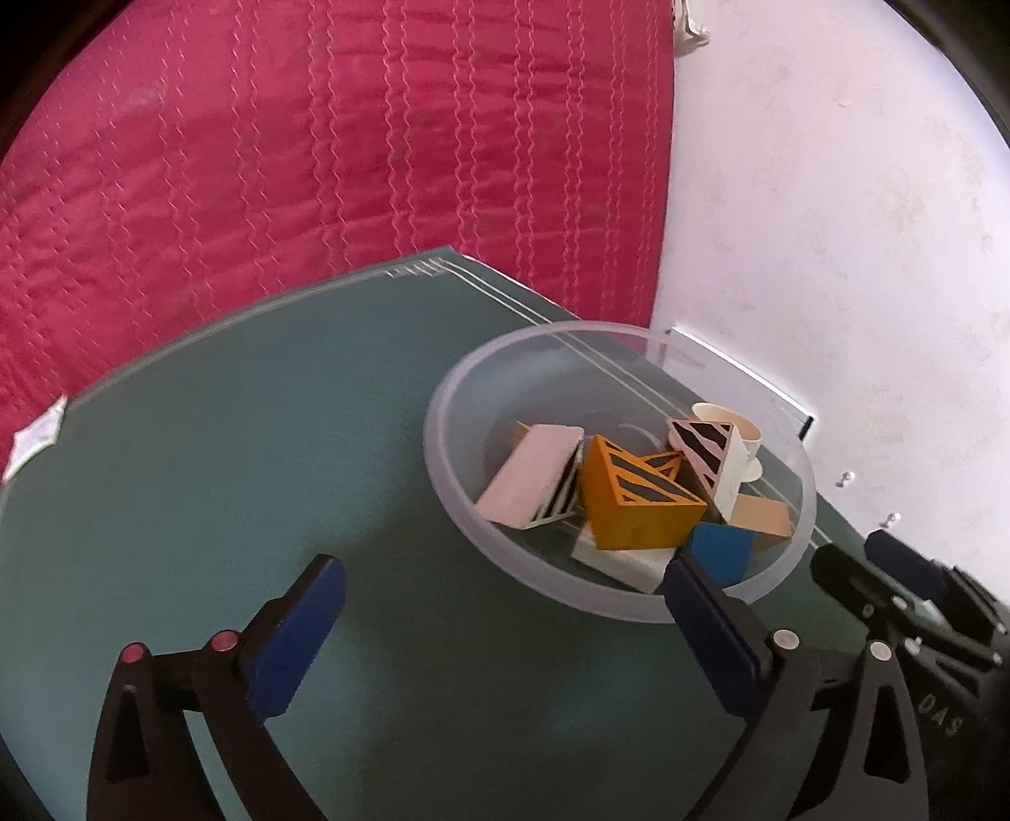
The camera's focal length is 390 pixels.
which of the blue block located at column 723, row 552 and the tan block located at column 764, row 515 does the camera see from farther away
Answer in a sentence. For the blue block located at column 723, row 552 versus the tan block located at column 764, row 515, the deeper object is the tan block.
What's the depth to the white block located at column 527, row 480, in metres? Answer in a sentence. Seen from the camera, the white block located at column 527, row 480 lies at a depth of 0.178 m.
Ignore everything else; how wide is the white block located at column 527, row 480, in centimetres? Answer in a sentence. The white block located at column 527, row 480 is approximately 3.8 cm in width.
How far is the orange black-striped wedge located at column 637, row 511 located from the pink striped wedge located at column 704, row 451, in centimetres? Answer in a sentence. The direct distance between the orange black-striped wedge located at column 637, row 511 and the pink striped wedge located at column 704, row 451 works out to 6.0 cm.
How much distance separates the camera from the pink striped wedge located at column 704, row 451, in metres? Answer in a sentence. The camera sees the pink striped wedge located at column 704, row 451 at a depth of 0.180 m.
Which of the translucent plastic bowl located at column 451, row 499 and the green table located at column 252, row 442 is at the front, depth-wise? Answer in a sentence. Checking the translucent plastic bowl located at column 451, row 499 against the green table located at column 252, row 442, the one with less depth is the translucent plastic bowl.
